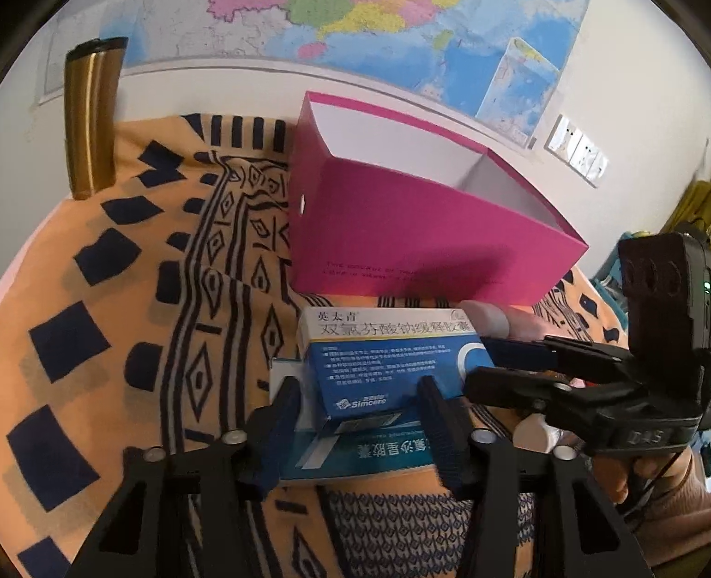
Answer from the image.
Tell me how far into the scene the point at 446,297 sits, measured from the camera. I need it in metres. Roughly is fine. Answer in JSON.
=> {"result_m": 0.25}
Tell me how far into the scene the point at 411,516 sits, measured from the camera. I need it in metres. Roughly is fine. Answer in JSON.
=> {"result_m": 0.11}
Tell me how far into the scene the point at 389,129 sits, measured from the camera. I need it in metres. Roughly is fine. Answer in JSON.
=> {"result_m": 0.34}
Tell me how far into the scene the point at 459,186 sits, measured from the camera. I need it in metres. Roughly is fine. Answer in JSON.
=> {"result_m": 0.43}
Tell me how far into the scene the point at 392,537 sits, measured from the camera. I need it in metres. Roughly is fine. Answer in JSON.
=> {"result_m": 0.10}
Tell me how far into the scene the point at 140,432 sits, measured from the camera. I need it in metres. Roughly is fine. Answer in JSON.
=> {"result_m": 0.10}
